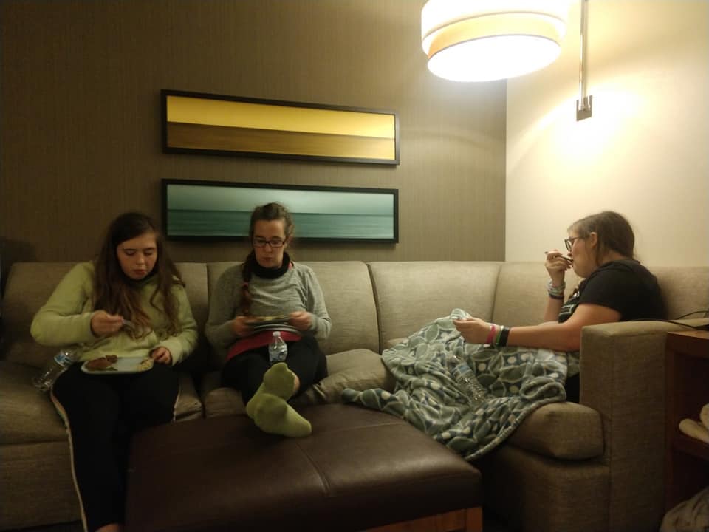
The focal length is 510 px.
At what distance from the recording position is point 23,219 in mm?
2250

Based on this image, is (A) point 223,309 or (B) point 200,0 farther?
(B) point 200,0

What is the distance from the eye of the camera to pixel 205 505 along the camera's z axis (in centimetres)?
107

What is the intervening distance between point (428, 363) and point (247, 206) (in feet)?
4.07

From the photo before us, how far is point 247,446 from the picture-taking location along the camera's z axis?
1.33 metres

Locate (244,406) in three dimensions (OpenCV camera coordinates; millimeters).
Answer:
(-368, 470, 1695)

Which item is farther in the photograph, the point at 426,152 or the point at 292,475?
the point at 426,152

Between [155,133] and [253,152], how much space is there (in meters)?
0.47

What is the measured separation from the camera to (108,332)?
1.69 metres

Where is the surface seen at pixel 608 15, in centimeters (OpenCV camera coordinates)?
(114, -113, 227)

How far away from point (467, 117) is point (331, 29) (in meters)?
0.93

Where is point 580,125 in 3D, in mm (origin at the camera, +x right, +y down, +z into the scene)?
(1099, -679, 2451)

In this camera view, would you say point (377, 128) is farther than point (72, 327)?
Yes

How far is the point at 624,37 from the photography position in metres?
2.19

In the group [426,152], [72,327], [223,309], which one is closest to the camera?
[72,327]

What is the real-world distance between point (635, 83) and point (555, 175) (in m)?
0.61

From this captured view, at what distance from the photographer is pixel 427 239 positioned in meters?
2.92

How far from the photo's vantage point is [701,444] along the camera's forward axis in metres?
1.38

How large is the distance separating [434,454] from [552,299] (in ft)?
3.38

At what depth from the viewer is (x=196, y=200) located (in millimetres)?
2449

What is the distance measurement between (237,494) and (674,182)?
1.94 m

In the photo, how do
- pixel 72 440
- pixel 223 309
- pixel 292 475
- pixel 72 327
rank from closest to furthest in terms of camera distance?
1. pixel 292 475
2. pixel 72 440
3. pixel 72 327
4. pixel 223 309

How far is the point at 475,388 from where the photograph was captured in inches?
67.7
